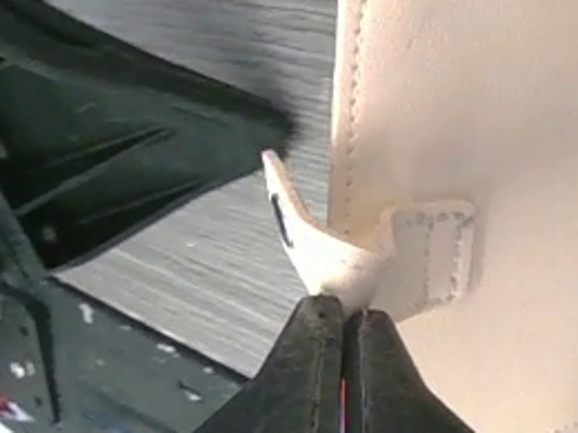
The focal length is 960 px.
the spot at pixel (138,318) distance from viewpoint - 40.6 centimeters.
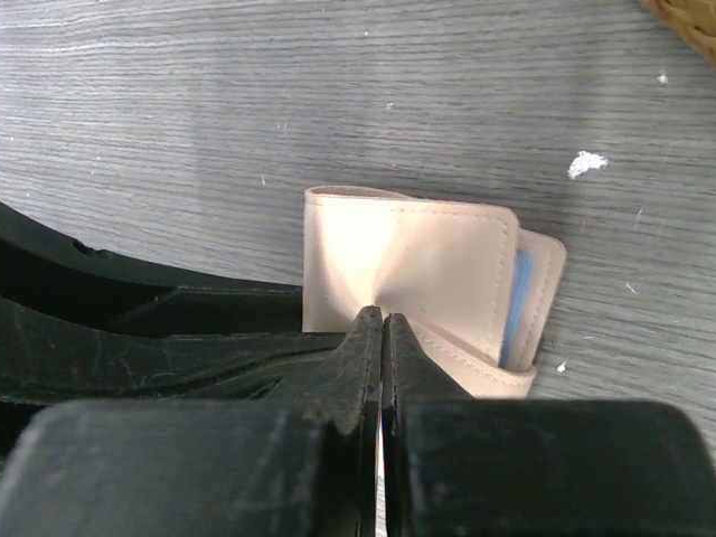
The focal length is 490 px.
the spot at pixel (341,298) distance from viewpoint - 15.6 centimeters.
